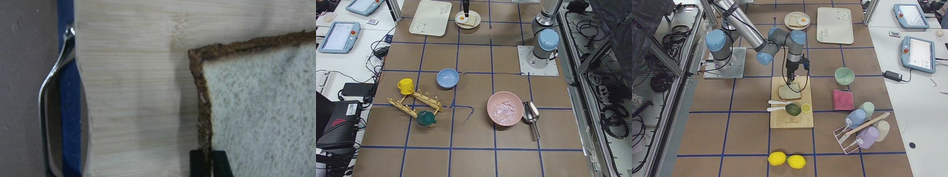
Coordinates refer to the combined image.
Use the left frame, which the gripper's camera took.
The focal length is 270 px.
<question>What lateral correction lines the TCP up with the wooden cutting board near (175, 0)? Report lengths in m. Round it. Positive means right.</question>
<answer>-0.02</answer>
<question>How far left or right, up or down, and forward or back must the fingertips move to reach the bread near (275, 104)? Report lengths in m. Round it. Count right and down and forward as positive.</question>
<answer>0.04, -0.04, 0.00</answer>
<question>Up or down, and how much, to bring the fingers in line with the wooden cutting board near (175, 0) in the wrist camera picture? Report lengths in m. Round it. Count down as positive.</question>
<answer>-0.09</answer>
